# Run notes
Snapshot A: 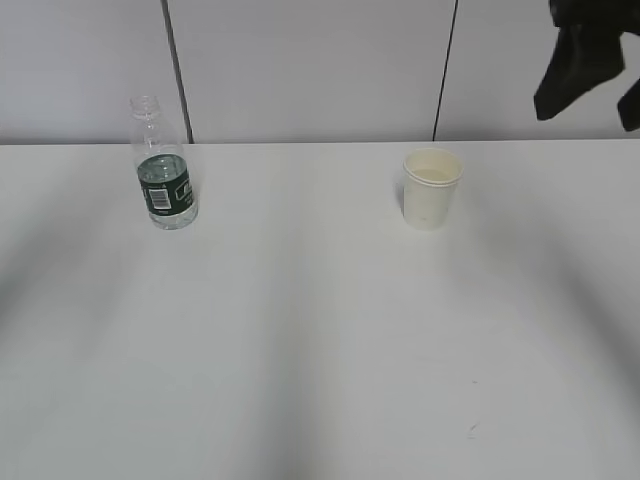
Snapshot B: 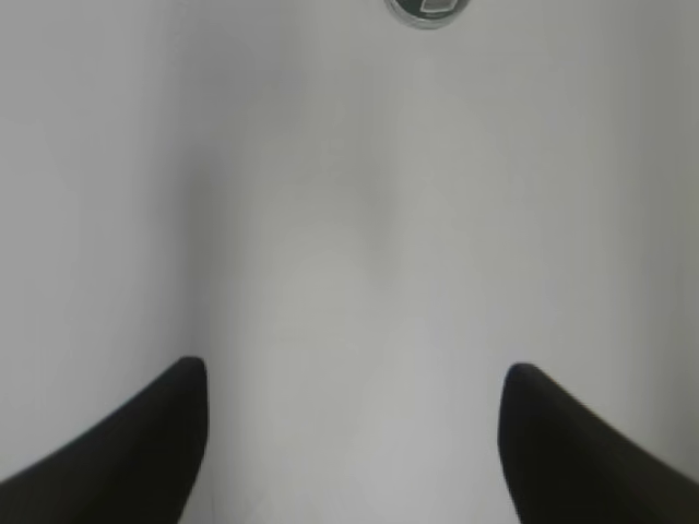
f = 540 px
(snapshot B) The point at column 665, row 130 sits 38.6 cm from the camera.
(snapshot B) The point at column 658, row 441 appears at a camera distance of 37.7 cm.
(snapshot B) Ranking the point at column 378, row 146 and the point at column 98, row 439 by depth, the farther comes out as the point at column 378, row 146.
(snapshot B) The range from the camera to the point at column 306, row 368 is 38.0 cm.
